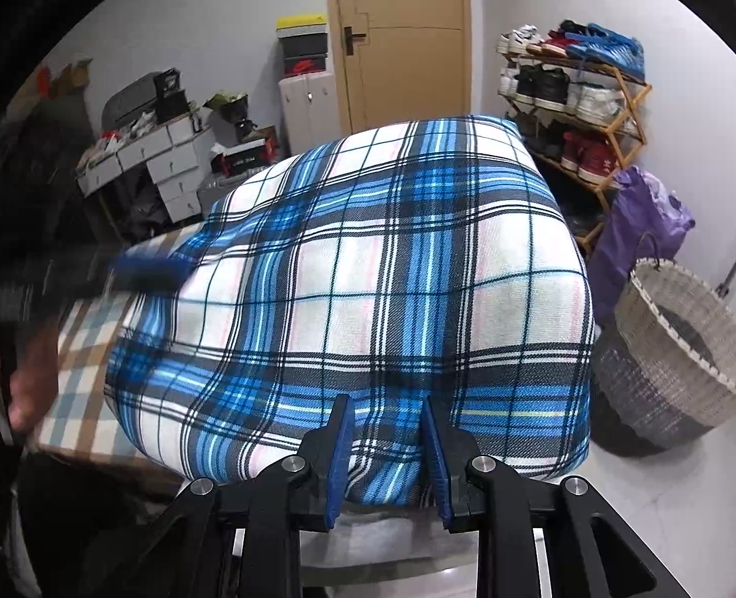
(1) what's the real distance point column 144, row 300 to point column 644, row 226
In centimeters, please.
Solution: 93.9 centimeters
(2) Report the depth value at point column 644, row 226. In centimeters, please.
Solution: 53.7 centimeters
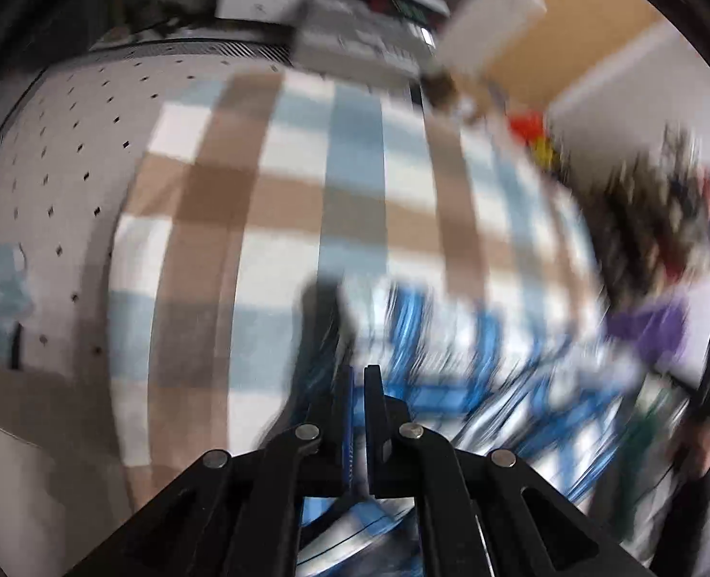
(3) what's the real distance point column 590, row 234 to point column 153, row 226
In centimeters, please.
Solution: 160.9 centimeters
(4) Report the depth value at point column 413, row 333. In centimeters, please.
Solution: 24.2 centimeters
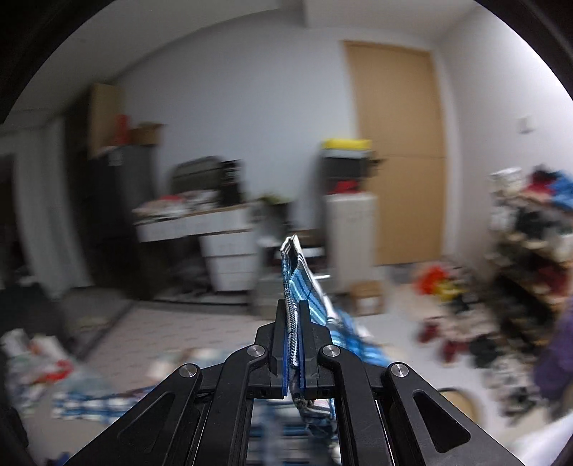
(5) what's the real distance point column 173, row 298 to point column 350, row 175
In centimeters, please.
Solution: 169.3 centimeters
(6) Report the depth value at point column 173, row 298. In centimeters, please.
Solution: 165.1 centimeters
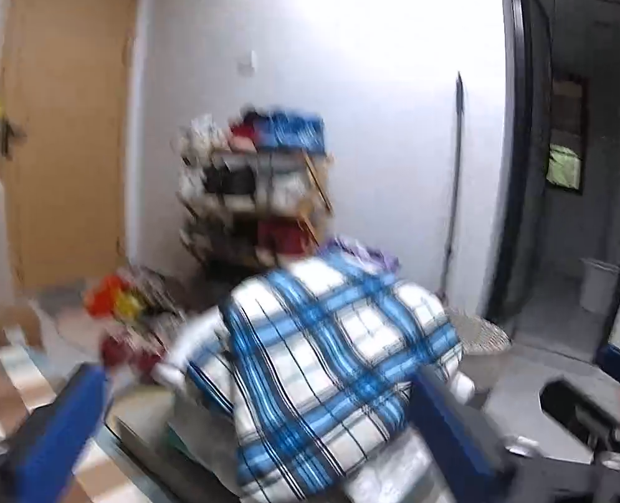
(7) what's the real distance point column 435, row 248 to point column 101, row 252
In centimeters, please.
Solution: 192.7 centimeters
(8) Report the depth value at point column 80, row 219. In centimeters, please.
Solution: 196.5 centimeters
